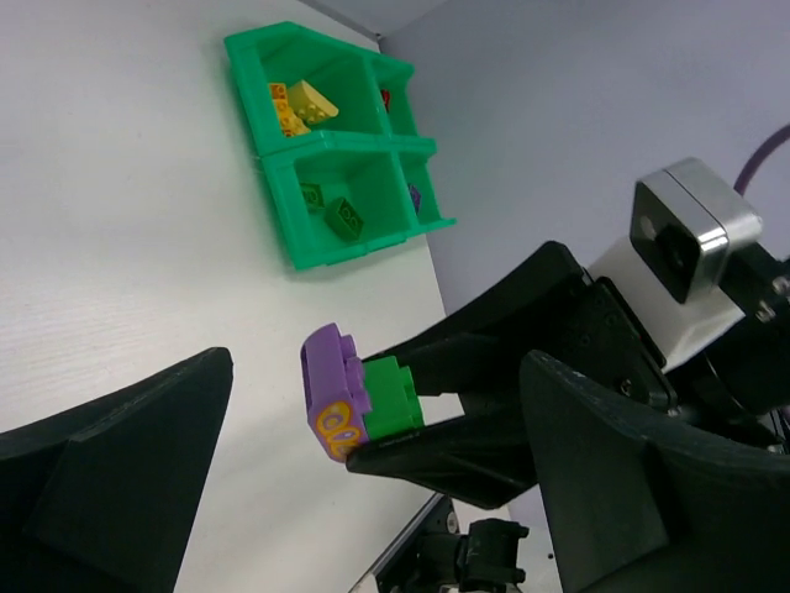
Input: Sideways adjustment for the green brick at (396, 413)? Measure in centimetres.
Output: Right by 0.8 cm.
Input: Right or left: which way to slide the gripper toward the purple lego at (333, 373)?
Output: Left.
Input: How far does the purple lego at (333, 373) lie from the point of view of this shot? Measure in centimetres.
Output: 17.1 cm.
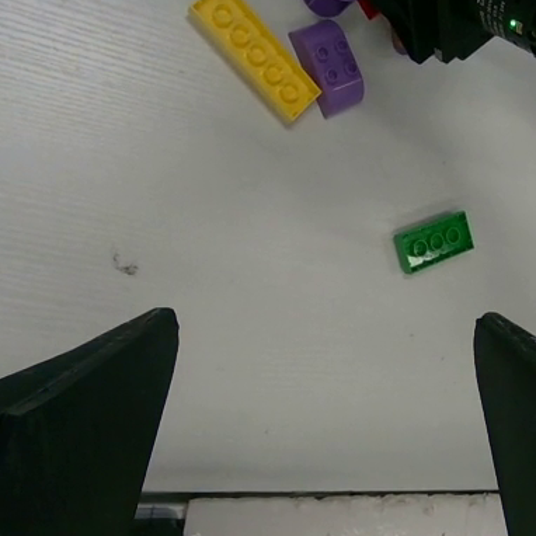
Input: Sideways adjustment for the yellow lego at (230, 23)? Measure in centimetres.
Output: Left by 6.8 cm.
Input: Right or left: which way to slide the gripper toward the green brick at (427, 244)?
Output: Right.
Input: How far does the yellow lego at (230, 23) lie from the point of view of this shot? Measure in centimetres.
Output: 35.1 cm.
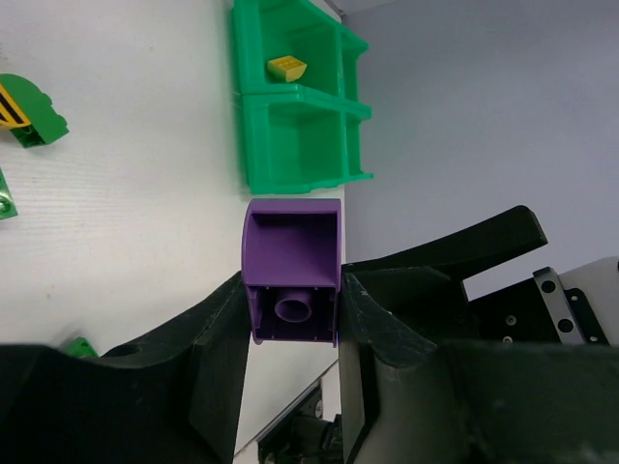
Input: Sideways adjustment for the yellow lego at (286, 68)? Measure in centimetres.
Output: Left by 2.3 cm.
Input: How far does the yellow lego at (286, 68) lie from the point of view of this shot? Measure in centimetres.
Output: 51.8 cm.
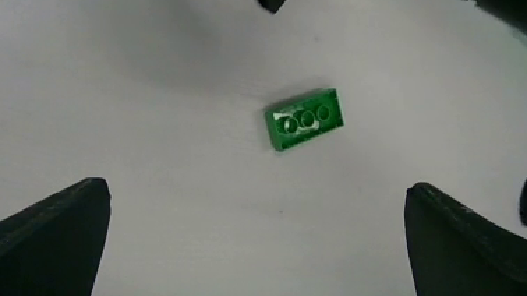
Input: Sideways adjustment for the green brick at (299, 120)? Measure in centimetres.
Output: Right by 2.4 cm.
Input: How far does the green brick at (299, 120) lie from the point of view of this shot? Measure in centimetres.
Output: 41.6 cm.
